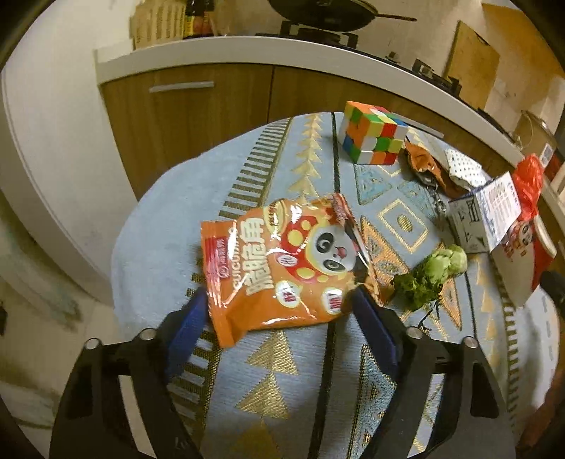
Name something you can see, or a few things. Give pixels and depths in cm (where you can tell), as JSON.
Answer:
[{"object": "white carton", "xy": [483, 220]}, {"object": "orange snack bag", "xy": [282, 268], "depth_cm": 12.1}, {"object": "green vegetable scrap", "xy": [430, 279], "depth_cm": 11.4}]

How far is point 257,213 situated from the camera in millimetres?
137

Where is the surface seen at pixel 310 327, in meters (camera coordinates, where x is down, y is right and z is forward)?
(0.053, 0.016, 0.116)

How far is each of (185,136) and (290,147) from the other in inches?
11.89

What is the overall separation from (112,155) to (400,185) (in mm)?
611

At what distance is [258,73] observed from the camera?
0.300 m

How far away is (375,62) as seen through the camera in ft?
0.832

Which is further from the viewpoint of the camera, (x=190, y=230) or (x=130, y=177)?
(x=130, y=177)

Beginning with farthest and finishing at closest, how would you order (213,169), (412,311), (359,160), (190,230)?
(359,160)
(213,169)
(190,230)
(412,311)

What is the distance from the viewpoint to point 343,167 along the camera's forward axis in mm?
212

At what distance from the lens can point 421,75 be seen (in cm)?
31.4

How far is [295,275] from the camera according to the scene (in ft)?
0.392

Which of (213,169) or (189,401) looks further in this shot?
(213,169)

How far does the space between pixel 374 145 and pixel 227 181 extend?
0.506 feet

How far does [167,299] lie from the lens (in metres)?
0.118

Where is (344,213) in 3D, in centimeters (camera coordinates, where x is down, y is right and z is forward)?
(-1.5, 4.4, 14.9)

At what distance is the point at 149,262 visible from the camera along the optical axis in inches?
5.19

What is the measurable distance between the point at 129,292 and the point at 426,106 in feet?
1.665
